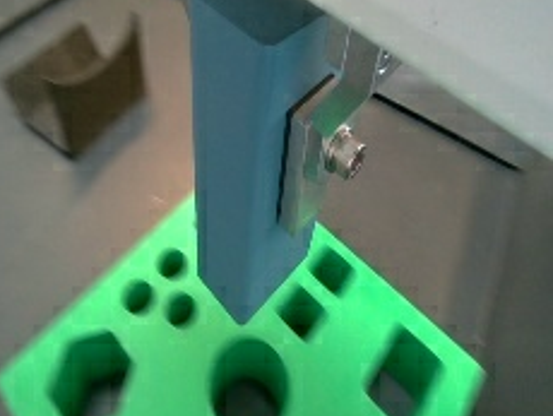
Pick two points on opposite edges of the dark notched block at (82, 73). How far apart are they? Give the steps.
Actual size ≈ 11.1 cm
Edges: (59, 41), (115, 119)
Size in the image = √((115 - 59)² + (119 - 41)²) = 96 px
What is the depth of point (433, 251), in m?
0.364
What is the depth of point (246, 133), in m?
0.110
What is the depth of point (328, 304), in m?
0.273
